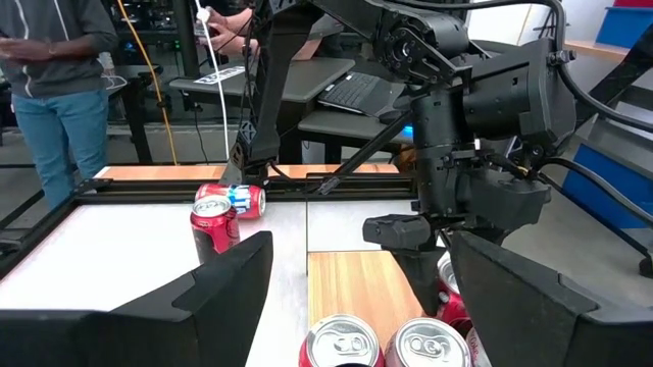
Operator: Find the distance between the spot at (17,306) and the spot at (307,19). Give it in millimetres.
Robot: roughly 572 millimetres
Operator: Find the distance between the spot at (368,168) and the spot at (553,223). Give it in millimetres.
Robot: roughly 1773 millimetres
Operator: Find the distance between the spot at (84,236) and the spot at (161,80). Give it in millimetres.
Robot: roughly 2278 millimetres
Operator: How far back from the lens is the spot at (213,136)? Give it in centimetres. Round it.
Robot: The spot at (213,136) sits about 295 centimetres away.
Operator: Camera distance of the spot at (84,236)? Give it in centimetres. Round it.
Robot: I'd say 58 centimetres.
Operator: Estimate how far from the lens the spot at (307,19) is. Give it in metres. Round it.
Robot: I'd estimate 0.47 metres.
